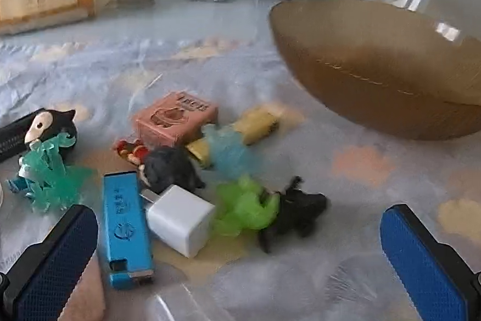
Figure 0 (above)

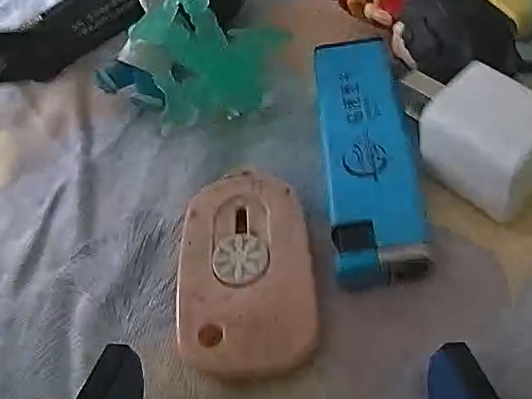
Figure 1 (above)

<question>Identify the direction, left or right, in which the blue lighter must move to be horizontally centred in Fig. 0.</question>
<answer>right</answer>
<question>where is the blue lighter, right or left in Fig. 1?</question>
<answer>right</answer>
